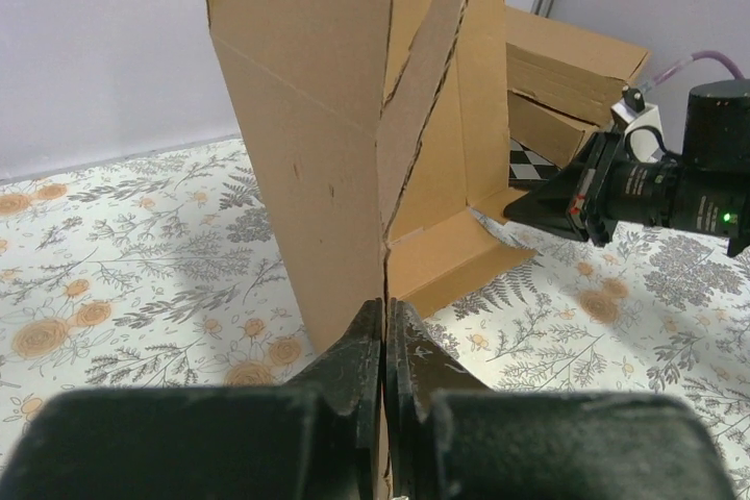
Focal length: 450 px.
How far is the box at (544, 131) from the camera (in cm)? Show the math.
True span ~ 6.2 cm
Opposite edges: (537, 152), (553, 110)
Span in the image = sqrt((553 - 537)**2 + (152 - 110)**2) = 45 px
Depth = focal length * true span / span in the image = 450 * 6.2 / 45 = 62.0 cm
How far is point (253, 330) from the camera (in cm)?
40.8
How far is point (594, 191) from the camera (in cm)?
39.5
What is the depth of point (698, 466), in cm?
3.0
